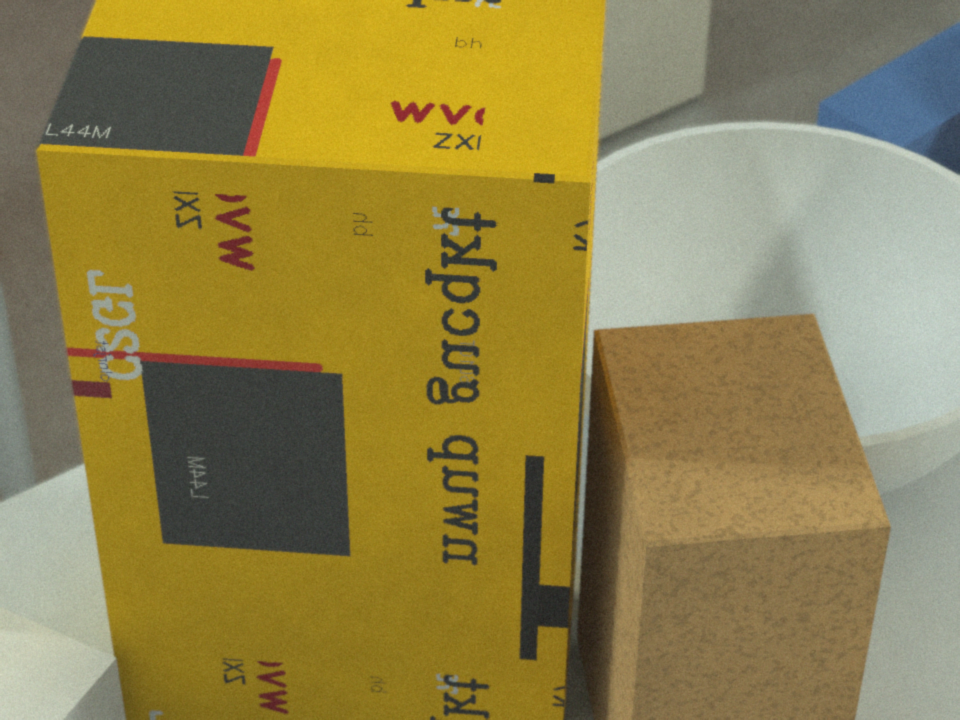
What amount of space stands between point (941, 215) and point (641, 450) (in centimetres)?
18.3

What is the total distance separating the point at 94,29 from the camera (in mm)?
414

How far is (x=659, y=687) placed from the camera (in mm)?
435

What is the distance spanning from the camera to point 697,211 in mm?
593

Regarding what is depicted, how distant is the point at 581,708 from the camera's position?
50.0cm

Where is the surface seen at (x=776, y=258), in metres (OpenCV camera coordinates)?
(0.080, -0.027, 0.597)

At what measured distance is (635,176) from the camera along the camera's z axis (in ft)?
1.907

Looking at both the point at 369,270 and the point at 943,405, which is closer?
the point at 369,270

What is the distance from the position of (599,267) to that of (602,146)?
1643mm

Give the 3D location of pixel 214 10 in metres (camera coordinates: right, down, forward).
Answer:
(-0.050, -0.066, 0.420)

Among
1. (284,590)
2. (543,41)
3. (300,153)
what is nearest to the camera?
(300,153)

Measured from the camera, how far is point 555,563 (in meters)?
0.445

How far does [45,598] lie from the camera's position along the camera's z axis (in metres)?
0.524

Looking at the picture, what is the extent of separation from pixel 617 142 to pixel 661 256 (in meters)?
1.635

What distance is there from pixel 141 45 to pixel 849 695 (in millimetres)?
188

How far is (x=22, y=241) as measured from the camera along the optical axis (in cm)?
208.7

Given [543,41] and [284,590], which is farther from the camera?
[284,590]

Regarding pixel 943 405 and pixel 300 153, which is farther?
pixel 943 405

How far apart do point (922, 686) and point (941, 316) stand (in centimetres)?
11.1

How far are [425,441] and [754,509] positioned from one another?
6.4cm

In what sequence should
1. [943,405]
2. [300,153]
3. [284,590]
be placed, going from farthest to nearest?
[943,405] → [284,590] → [300,153]

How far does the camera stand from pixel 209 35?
0.413 metres

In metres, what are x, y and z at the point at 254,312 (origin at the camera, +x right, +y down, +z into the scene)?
(-0.041, -0.009, 0.408)
